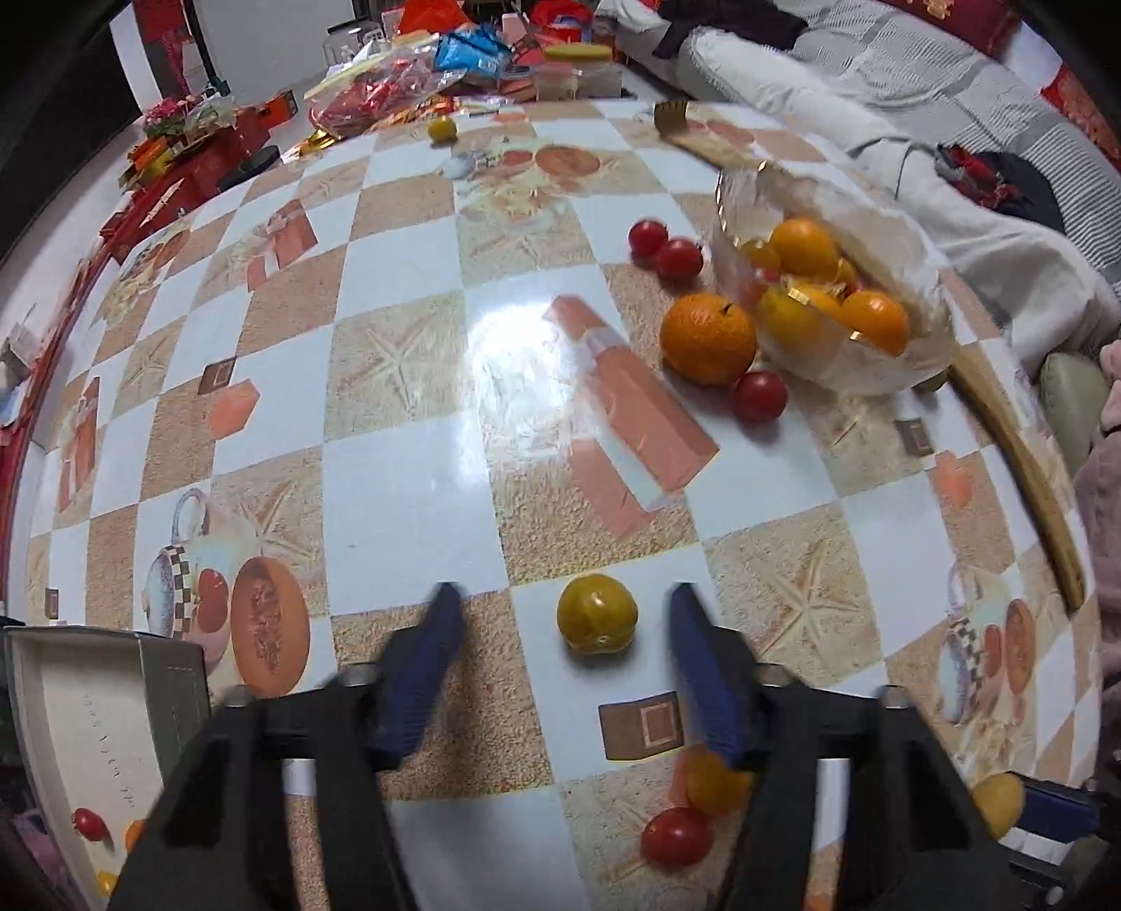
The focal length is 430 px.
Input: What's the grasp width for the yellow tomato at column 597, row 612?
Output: To fit around the yellow tomato at column 597, row 612, the fingers should spread 2.2 centimeters.
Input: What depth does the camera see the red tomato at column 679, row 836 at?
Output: Looking through the camera, the red tomato at column 679, row 836 is about 8.8 centimeters away.
